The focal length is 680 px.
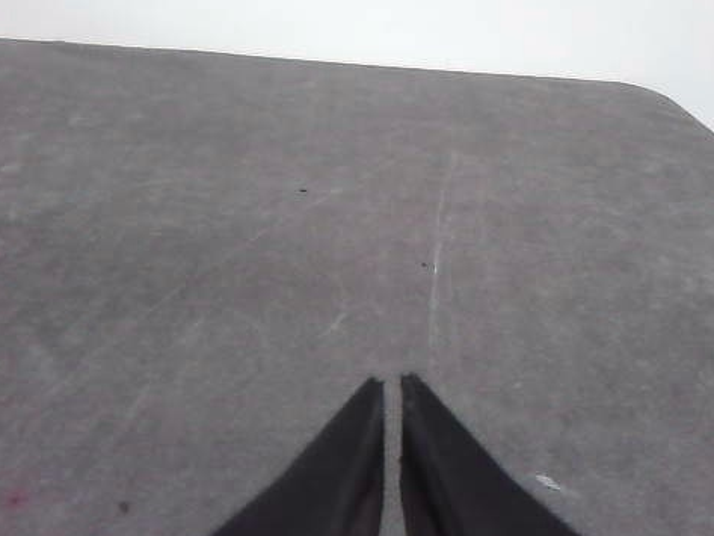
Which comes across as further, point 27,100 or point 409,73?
point 409,73

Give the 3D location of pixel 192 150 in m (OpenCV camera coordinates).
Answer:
(-0.118, -0.085, 0.494)

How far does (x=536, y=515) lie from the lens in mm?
79

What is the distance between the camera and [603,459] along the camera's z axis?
278 mm

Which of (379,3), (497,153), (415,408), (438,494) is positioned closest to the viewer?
(438,494)

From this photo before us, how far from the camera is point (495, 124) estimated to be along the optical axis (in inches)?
23.15

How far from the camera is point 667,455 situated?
0.928 ft

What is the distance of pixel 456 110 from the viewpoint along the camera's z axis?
0.610 meters

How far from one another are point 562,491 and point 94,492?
6.78 inches

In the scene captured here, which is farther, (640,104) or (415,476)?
(640,104)

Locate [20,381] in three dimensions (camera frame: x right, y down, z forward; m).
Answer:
(-0.139, 0.046, 0.294)

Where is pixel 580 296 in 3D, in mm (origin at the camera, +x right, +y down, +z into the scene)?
(124, 16, 374)

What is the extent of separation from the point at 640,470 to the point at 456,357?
0.092m

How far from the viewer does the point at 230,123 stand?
54.3 cm

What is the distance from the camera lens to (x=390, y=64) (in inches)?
27.22

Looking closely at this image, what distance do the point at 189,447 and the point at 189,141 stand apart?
292 mm

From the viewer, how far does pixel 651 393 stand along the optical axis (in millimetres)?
314

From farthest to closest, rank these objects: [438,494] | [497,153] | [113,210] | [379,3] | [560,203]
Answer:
[379,3], [497,153], [560,203], [113,210], [438,494]

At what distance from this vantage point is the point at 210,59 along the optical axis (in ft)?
2.216

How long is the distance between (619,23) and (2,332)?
23.89 inches

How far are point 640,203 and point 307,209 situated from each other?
0.783 ft

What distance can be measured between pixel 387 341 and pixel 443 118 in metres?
0.312

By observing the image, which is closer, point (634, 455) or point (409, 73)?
point (634, 455)
